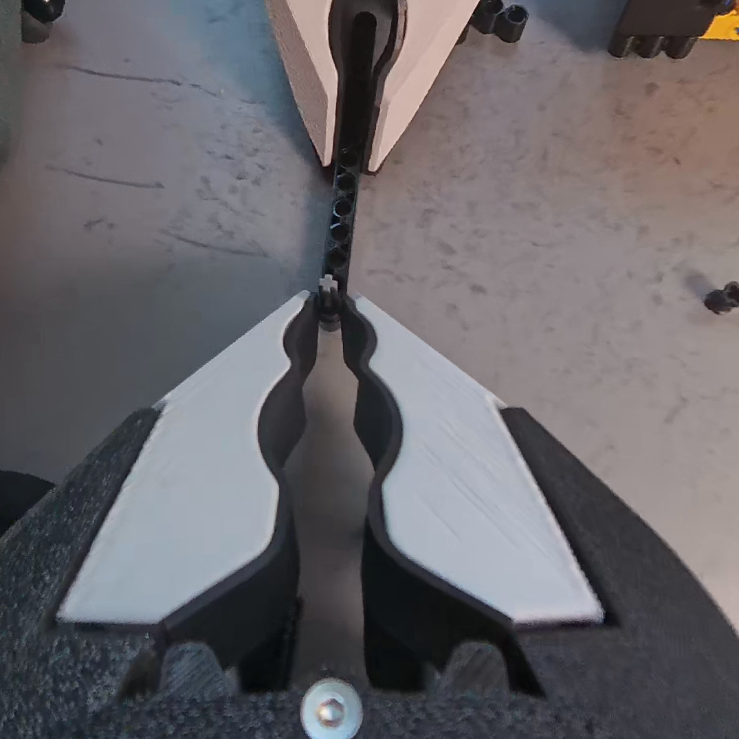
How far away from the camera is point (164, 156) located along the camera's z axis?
0.171 meters

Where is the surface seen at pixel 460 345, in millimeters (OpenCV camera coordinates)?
(26, -7, 162)

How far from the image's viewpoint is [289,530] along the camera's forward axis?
7.6 cm

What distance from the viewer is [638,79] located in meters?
0.181

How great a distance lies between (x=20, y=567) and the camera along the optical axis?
0.067m

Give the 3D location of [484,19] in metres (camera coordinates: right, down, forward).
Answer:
(0.036, -0.113, 0.178)

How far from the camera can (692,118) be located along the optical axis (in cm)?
17.9

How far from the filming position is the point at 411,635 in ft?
0.248

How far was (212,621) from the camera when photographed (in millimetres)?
66

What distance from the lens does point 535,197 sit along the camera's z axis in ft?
0.564

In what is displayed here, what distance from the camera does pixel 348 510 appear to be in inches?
5.99

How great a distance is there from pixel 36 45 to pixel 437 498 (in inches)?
7.92

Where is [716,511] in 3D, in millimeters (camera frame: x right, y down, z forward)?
(92, 38, 156)
